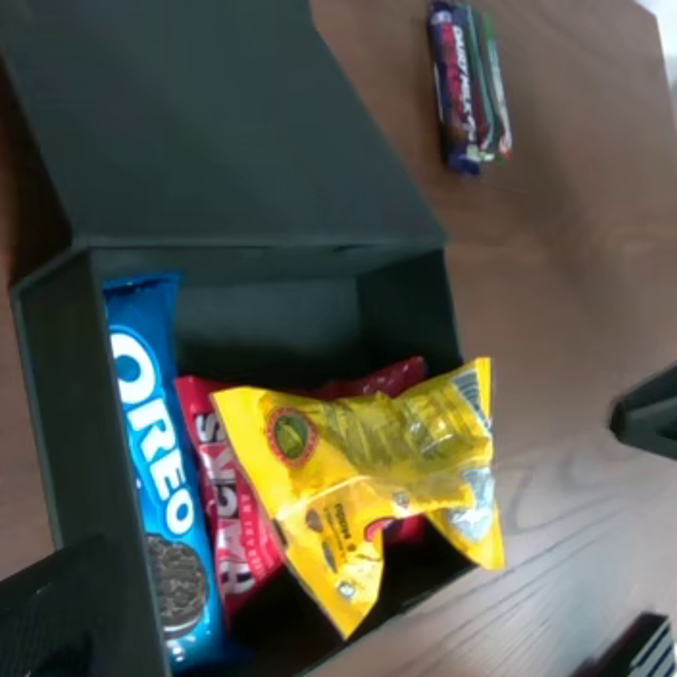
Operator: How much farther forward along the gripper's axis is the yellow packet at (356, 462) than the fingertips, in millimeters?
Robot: About 154 millimeters.
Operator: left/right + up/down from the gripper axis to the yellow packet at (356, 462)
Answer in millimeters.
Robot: It's 25 millimeters to the left and 94 millimeters down in the gripper's frame.
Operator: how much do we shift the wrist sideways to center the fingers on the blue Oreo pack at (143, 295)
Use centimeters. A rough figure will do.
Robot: That's 12 centimeters to the left.
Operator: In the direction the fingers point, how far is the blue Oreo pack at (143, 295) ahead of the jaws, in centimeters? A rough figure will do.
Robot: Close to 18 centimeters.
